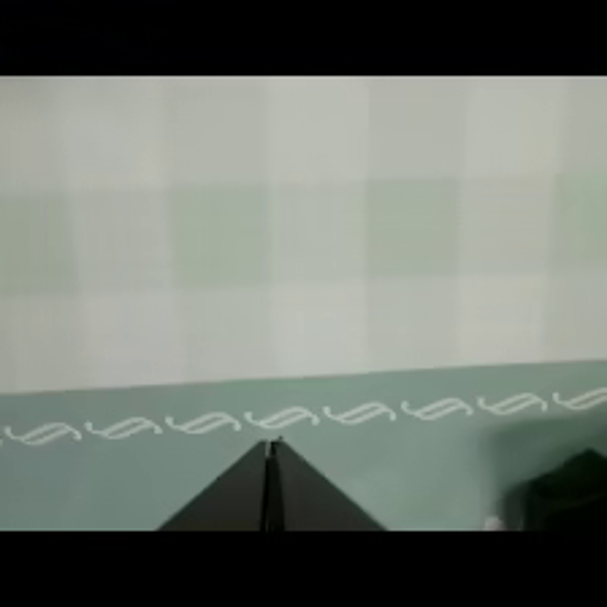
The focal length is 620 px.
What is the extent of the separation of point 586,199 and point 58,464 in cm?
27.3

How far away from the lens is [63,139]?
254 millimetres

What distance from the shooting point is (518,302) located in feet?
0.96

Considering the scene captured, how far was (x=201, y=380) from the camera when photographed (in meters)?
0.29

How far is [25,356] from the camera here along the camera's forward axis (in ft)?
0.92

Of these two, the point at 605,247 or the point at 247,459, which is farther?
the point at 605,247

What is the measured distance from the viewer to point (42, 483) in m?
0.30

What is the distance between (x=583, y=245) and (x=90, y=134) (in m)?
0.22

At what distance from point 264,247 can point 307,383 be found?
6.8cm

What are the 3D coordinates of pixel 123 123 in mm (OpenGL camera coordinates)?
(-57, 87, -254)

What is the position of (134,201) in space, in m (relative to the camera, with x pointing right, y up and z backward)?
(-0.055, 0.058, -0.264)

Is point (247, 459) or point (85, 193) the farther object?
point (85, 193)

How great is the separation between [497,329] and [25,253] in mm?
218

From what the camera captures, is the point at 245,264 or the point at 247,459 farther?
the point at 245,264

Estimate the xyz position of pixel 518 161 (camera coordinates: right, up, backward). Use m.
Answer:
(0.112, 0.077, -0.273)

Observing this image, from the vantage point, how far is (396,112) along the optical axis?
262mm

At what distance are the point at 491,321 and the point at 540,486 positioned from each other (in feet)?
0.31

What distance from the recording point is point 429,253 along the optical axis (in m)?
0.28

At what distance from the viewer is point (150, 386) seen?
290mm

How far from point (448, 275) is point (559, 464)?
0.391 feet

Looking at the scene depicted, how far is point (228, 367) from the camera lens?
290mm
